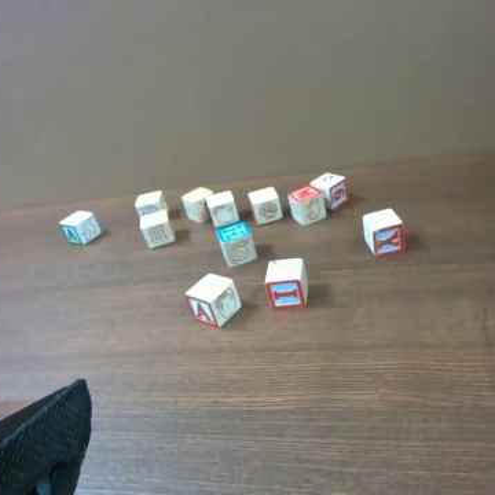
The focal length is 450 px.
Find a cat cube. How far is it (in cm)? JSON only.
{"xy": [81, 228], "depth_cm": 53.4}
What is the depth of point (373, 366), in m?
0.306
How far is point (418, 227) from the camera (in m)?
0.442
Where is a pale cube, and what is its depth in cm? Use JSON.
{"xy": [384, 226], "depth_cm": 40.0}
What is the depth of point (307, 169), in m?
0.608
